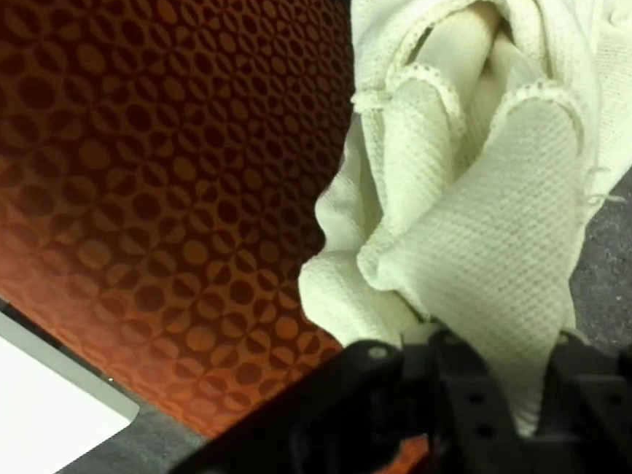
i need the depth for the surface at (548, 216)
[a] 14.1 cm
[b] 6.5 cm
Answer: a
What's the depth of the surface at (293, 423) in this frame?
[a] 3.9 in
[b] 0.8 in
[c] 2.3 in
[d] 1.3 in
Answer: a
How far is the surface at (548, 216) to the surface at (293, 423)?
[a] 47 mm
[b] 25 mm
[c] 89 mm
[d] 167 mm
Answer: c
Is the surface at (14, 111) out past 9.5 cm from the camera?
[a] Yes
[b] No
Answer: a
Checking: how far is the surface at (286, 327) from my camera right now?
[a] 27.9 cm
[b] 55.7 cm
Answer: a
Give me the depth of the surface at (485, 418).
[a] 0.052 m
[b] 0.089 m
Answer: b
